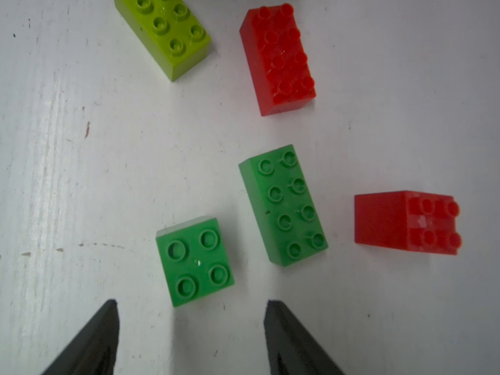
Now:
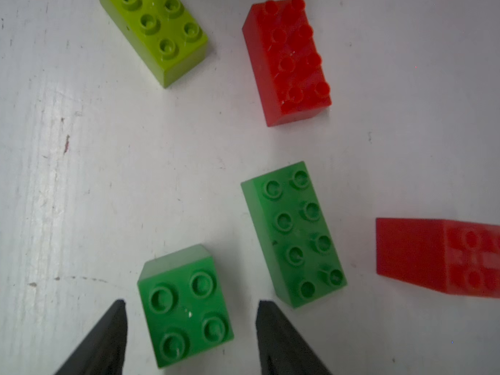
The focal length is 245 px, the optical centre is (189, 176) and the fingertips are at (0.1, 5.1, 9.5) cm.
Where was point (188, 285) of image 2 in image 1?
[198, 239]
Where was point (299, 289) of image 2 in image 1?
[288, 249]
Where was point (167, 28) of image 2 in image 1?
[176, 29]
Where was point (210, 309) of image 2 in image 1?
[215, 260]
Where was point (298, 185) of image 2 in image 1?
[288, 164]
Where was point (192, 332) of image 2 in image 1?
[201, 276]
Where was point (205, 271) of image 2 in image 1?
[211, 228]
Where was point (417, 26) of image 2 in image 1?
[391, 29]
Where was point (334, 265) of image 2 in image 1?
[317, 231]
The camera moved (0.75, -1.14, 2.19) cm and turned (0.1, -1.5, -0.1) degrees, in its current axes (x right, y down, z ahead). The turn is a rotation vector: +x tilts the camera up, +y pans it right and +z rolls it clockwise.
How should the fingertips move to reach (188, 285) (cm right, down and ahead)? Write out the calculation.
Match in image 1: (198, 239)
Lens distortion: small
With the camera's turn undone = (198, 239) rotated by (-0.1, 1.5, 0.1) degrees = (204, 240)
Shift in y = 240 - 285 = -45 px
Pixels from centre = 240 - 176 = 64 px
Depth = (focal length * move down - pixels from centre * move ahead) / shift = (245 * (-1.14) - 64 * 2.19) / (-45) = (-279.3 - 140.16) / (-45) = -419.46 / (-45) = 9.3 cm
Right of the camera ~ 0.0 cm
Down from the camera ~ 3.9 cm
Offset = (right, down, depth) - fingertips = (0.0, 3.9, 9.3) - (0.1, 5.1, 9.5) = (-0.1, -1.2, -0.2) cm
Is that point where the fingertips would close? maybe
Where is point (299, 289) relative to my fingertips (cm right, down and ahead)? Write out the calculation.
Match in image 1: (288, 249)
Lens distortion: small
With the camera's turn undone = (288, 249) rotated by (-0.1, 1.5, 0.1) degrees = (295, 250)
Shift in y = 250 - 289 = -39 px
Pixels from centre = 250 - 176 = 74 px
Depth = (focal length * move down - pixels from centre * move ahead) / shift = (245 * (-1.14) - 74 * 2.19) / (-39) = (-279.3 - 162.06) / (-39) = -441.36 / (-39) = 11.3 cm
Right of the camera ~ 5.1 cm
Down from the camera ~ 4.9 cm
Offset = (right, down, depth) - fingertips = (5.1, 4.9, 11.3) - (0.1, 5.1, 9.5) = (5.0, -0.2, 1.8) cm
Is that point where the fingertips would close? no
